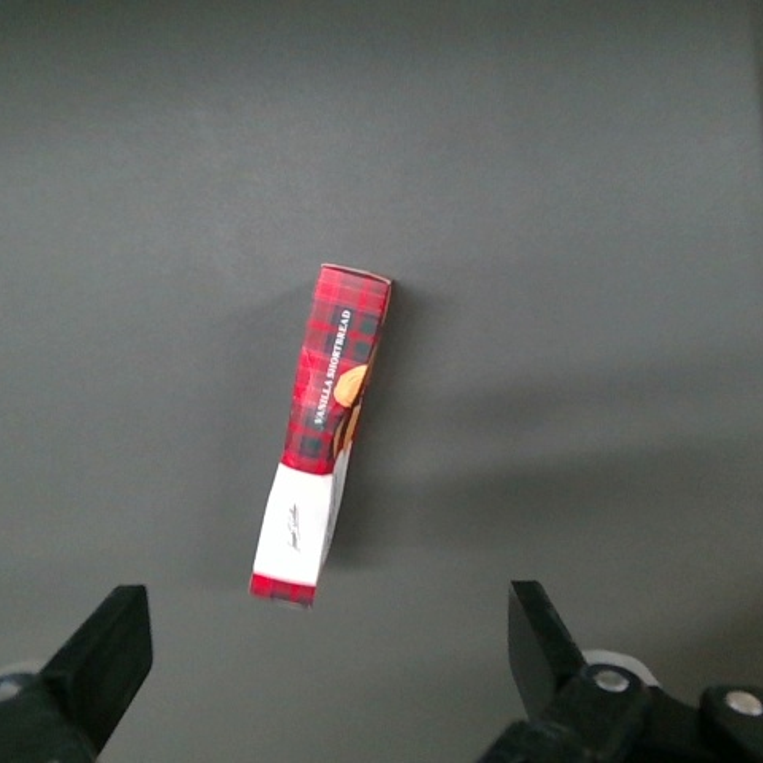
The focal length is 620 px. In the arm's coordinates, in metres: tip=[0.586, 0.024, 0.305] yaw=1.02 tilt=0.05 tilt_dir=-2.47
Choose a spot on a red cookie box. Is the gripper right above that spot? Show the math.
Red cookie box: pixel (321, 431)
Spot straight below the gripper: (370, 400)
Error right in the picture ≈ -0.023 m
Error up in the picture ≈ 0.001 m
Picture right, in the arm's axes = (cos(yaw), sin(yaw)) = (cos(1.02), sin(1.02)) = (0.523, 0.852)
Picture up, in the arm's axes = (-sin(yaw), cos(yaw)) = (-0.852, 0.523)
Move = error right × picture right + error up × picture up = -0.023 × (0.523, 0.852) + 0.001 × (-0.852, 0.523) = (-0.013, -0.019) m
Goal = tip + move = (0.586, 0.024) + (-0.013, -0.019) = (0.573, 0.005) m
Distance to move = √((-0.013)² + (-0.019)²) = 0.023 m
Lined up (within 0.02 m)? 0.023 ≥ 0.02, so no
